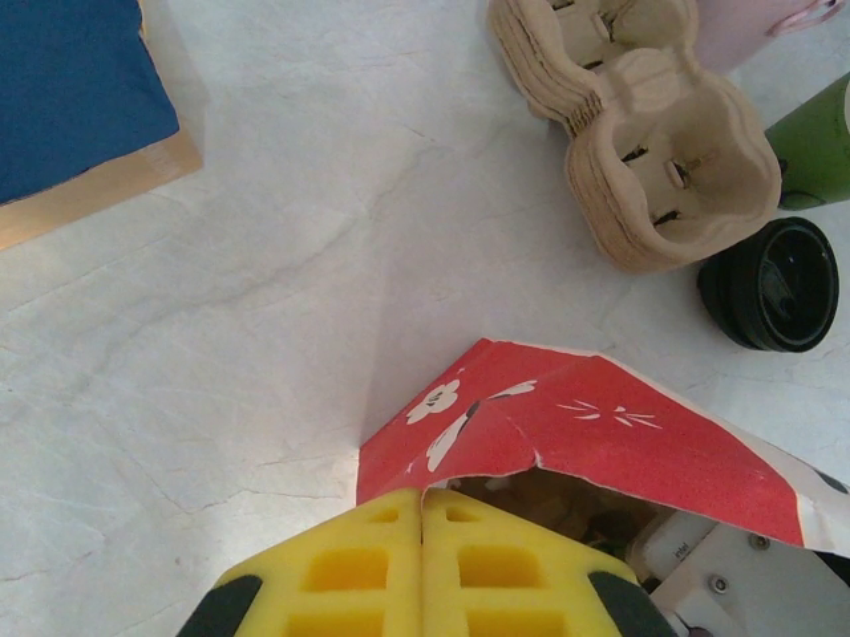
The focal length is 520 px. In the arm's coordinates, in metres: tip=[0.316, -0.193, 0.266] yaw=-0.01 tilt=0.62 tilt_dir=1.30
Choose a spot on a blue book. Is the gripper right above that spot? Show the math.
Blue book: at (73, 80)
Going straight down, the gripper lands at: (348, 430)
Gap right in the image ≈ -0.157 m
Gap up in the image ≈ 0.194 m
Image right, in the arm's axes = (cos(yaw), sin(yaw)) = (cos(-0.01), sin(-0.01)) = (1.000, -0.010)
Image up, in the arm's axes = (-sin(yaw), cos(yaw)) = (0.010, 1.000)
Move = gap right * image right + gap up * image up = -0.157 * (1.000, -0.010) + 0.194 * (0.010, 1.000) = (-0.155, 0.196) m
Goal = tip + move = (0.316, -0.193) + (-0.155, 0.196) = (0.161, 0.003) m
Distance to move = sqrt((-0.155)^2 + 0.196^2) = 0.250 m
Lined up (within 0.02 m)? 0.250 >= 0.02, so no
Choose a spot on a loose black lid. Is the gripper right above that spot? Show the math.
Loose black lid: at (770, 283)
Going straight down, the gripper lands at: (348, 430)
Gap right in the image ≈ 0.287 m
Gap up in the image ≈ 0.097 m
Image right, in the arm's axes = (cos(yaw), sin(yaw)) = (cos(-0.01), sin(-0.01)) = (1.000, -0.010)
Image up, in the arm's axes = (-sin(yaw), cos(yaw)) = (0.010, 1.000)
Move = gap right * image right + gap up * image up = 0.287 * (1.000, -0.010) + 0.097 * (0.010, 1.000) = (0.288, 0.094) m
Goal = tip + move = (0.316, -0.193) + (0.288, 0.094) = (0.604, -0.099) m
Distance to move = sqrt(0.288^2 + 0.094^2) = 0.303 m
Lined up (within 0.02 m)? 0.303 >= 0.02, so no
